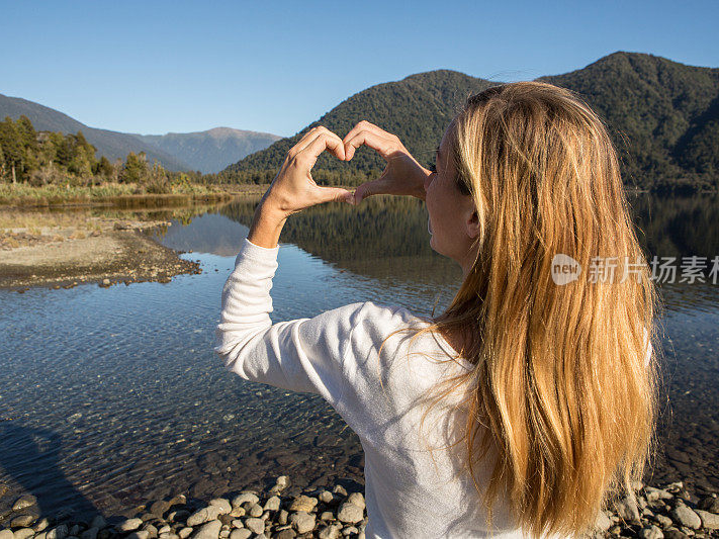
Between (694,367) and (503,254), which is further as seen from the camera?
(694,367)

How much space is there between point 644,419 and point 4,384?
31.6ft

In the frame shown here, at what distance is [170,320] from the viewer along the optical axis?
38.0 ft

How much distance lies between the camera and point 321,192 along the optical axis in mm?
1228

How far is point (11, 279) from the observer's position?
15636 millimetres

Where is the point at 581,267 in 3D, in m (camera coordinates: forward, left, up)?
(1.01, -0.50, 0.00)

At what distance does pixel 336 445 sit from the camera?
6272mm

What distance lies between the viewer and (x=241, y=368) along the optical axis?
3.97 feet

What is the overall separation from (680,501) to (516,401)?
5384 mm

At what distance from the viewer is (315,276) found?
18.0 metres

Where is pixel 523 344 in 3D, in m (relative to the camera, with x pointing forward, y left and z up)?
(1.01, -0.37, -0.17)

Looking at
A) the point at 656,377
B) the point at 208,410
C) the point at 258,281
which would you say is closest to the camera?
the point at 258,281

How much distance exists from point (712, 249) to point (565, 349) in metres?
30.1

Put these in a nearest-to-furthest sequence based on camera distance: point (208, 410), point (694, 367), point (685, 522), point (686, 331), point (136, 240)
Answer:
point (685, 522), point (208, 410), point (694, 367), point (686, 331), point (136, 240)

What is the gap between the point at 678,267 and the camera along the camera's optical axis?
1935 cm

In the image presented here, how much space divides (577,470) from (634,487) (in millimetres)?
5079

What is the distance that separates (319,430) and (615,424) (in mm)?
6048

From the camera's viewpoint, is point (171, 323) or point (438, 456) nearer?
point (438, 456)

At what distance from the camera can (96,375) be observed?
27.3ft

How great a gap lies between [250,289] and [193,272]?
1808 cm

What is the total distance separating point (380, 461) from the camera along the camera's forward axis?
1.09 metres

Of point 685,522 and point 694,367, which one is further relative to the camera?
point 694,367

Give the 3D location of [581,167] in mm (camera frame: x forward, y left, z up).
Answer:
(1016, -503, 231)
